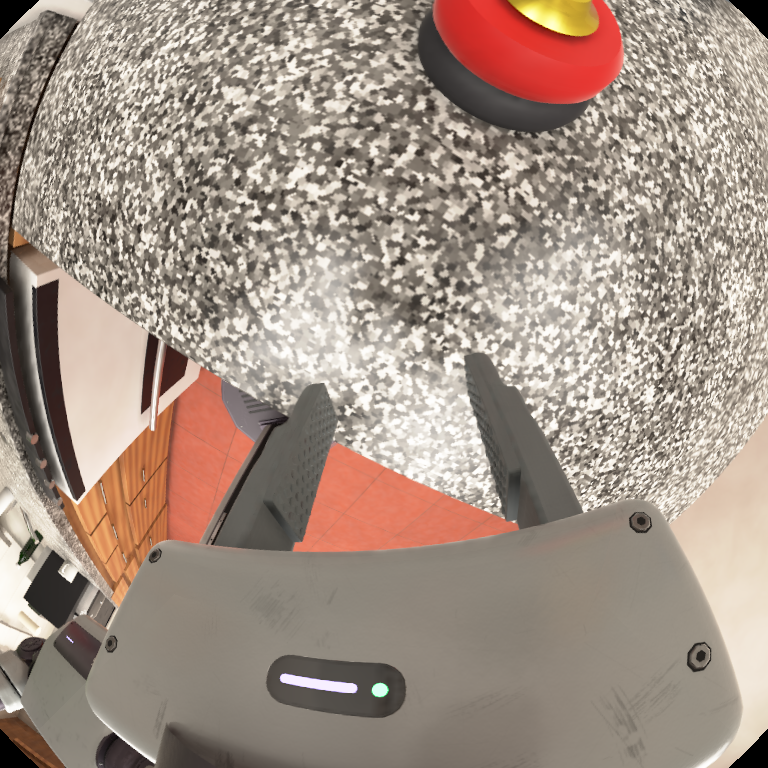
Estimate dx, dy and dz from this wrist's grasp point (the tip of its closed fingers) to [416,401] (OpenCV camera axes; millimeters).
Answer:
(15, 12, 58)

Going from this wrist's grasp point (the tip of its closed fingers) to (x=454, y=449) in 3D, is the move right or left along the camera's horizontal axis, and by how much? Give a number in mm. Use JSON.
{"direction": "right", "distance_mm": 46}

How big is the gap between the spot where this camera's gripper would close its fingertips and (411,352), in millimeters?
47

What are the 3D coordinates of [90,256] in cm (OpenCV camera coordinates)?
(-24.3, -10.5, 15.9)

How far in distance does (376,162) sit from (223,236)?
0.328 ft

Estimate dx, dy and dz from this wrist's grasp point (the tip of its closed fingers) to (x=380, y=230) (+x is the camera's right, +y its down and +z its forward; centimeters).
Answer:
(-0.8, -8.2, 0.8)

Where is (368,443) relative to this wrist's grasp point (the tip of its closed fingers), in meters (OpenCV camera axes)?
(-0.018, 0.044, 0.078)

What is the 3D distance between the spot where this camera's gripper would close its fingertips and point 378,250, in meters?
0.07

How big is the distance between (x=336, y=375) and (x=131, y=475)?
1.45 metres

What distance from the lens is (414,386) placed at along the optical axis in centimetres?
19.9

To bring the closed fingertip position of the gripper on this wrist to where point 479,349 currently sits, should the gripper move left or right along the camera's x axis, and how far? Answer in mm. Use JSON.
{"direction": "right", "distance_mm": 52}

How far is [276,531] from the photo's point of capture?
82mm

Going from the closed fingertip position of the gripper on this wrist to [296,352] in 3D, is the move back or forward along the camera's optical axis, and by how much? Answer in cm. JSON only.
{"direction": "forward", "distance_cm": 4.6}

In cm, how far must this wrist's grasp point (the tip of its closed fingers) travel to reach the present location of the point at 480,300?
7.2

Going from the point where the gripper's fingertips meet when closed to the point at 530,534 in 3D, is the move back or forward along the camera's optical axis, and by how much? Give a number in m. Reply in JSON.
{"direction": "back", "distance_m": 0.105}

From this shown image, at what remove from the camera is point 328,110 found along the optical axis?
0.12 metres

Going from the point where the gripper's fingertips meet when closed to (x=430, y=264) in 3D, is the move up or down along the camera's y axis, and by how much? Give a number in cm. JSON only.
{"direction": "up", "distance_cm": 6.5}

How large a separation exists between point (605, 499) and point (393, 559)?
318mm

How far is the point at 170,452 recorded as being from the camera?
1.54 m

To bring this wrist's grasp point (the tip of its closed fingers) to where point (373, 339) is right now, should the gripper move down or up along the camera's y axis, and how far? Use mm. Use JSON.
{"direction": "up", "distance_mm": 26}
